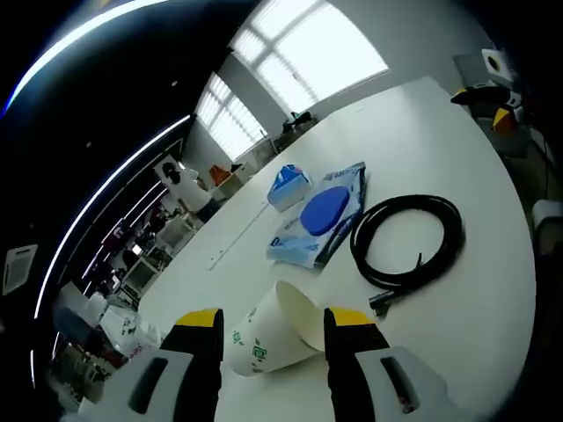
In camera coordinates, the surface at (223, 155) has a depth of 439.2 centimetres.
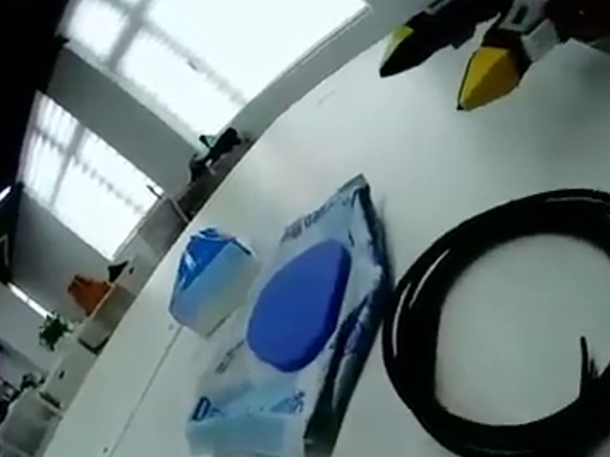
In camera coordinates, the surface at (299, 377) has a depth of 18.8 centimetres.
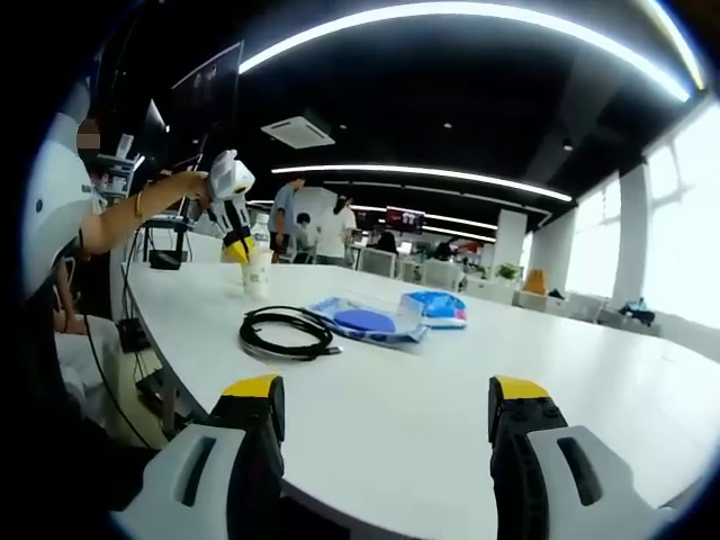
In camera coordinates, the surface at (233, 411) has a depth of 6.7 centimetres.
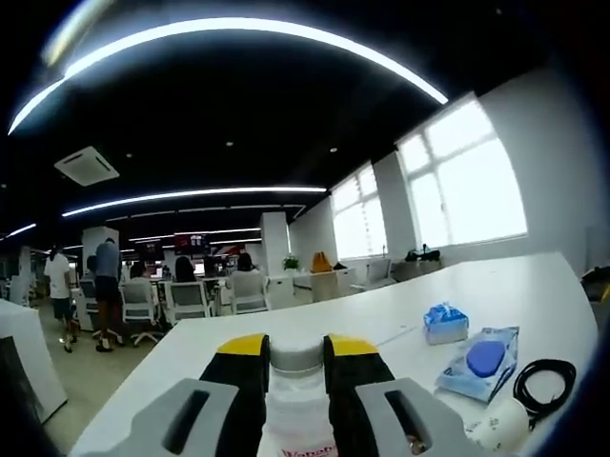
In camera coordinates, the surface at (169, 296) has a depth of 214.8 centimetres.
